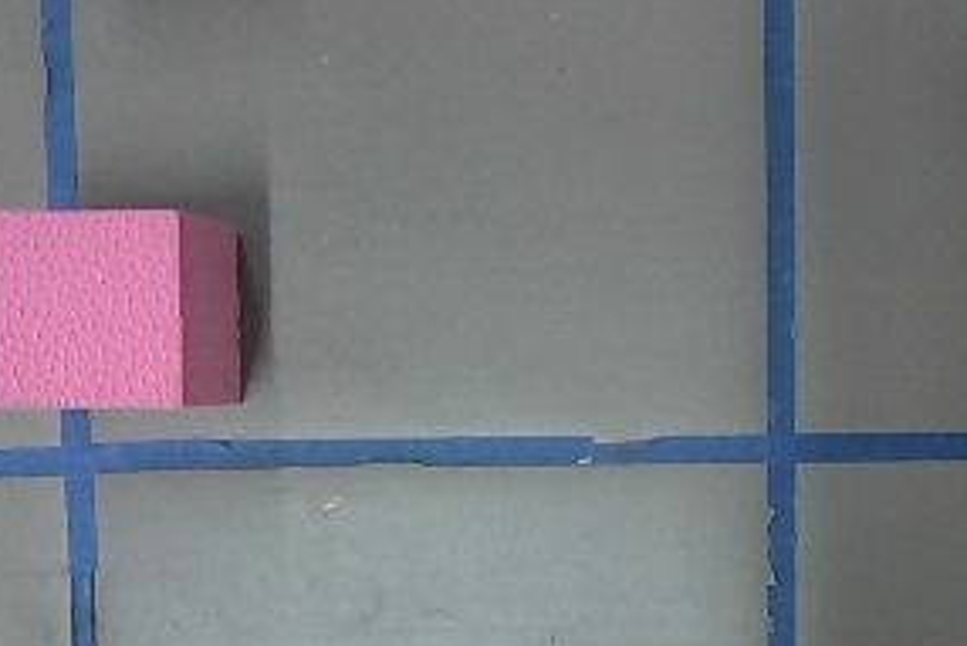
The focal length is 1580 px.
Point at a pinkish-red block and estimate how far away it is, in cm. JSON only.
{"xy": [106, 302], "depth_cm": 47.1}
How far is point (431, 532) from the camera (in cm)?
53.6
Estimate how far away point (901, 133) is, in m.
0.522
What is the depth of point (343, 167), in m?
0.526
